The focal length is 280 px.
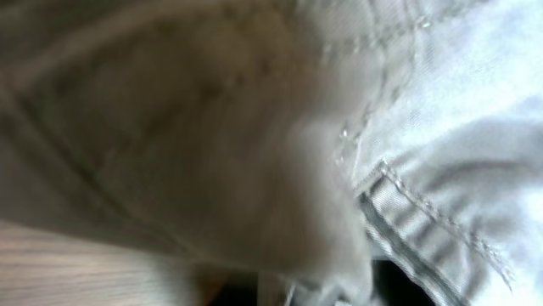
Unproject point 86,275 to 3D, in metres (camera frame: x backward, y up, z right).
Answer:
(-0.098, -0.044, -0.067)

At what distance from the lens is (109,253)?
0.098 meters

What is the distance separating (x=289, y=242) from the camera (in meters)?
0.103

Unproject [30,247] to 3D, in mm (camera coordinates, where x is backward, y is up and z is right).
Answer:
(-88, -30, -78)

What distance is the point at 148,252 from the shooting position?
0.337 ft

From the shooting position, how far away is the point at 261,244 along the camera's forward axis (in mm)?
104

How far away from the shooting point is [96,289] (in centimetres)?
10.1

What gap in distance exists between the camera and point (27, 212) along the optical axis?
0.272ft

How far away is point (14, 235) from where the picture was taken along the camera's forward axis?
0.278 feet

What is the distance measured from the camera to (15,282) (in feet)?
0.295

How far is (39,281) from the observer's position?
9.3 centimetres

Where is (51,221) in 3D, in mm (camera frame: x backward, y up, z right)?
(-86, -21, -70)
